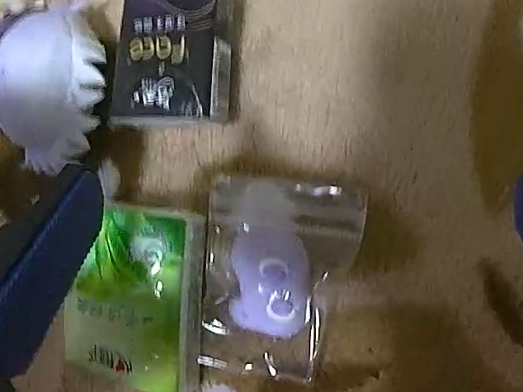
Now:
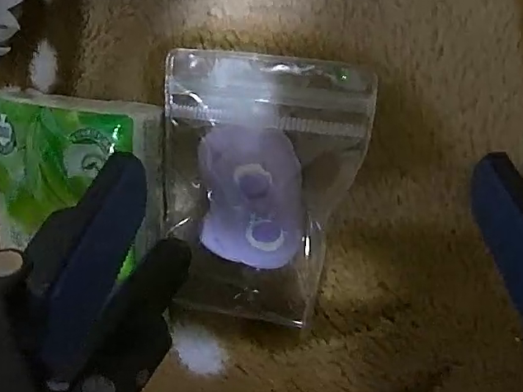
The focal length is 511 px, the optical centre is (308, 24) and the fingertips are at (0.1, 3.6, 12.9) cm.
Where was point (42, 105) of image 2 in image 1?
[113, 207]
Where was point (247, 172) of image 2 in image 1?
[269, 264]
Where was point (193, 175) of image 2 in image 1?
[228, 266]
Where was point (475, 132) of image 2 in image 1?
[440, 236]
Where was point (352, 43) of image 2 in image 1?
[350, 171]
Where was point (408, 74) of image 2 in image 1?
[391, 194]
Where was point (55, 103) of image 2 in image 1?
[122, 207]
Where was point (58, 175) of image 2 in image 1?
[125, 259]
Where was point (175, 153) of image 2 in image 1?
[214, 250]
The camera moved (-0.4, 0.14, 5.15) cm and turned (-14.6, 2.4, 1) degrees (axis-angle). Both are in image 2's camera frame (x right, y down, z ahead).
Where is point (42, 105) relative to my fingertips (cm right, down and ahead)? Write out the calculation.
In image 1: (113, 207)
Lens distortion: too large to triangulate
Depth by eye: about 12.8 cm
Right of the camera: about -7.5 cm
Down from the camera: about 2.3 cm
From the fingertips = (right, down, depth) - fingertips = (-7.5, 2.3, 12.8) - (0.1, 3.6, 12.9) = (-7.6, -1.3, -0.1) cm
Between the fingers? no
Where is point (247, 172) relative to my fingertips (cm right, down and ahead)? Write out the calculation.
In image 1: (269, 264)
Lens distortion: too large to triangulate
Depth by eye: about 13.0 cm
Right of the camera = (x - centre x) * depth / focal length = (247 - 308) * 13.0 / 511 = -1.6 cm
Down from the camera = (y - centre y) * depth / focal length = (172 - 24) * 13.0 / 511 = 3.8 cm
From the fingertips = (right, down, depth) - fingertips = (-1.6, 3.8, 13.0) - (0.1, 3.6, 12.9) = (-1.7, 0.2, 0.1) cm
Between the fingers? yes
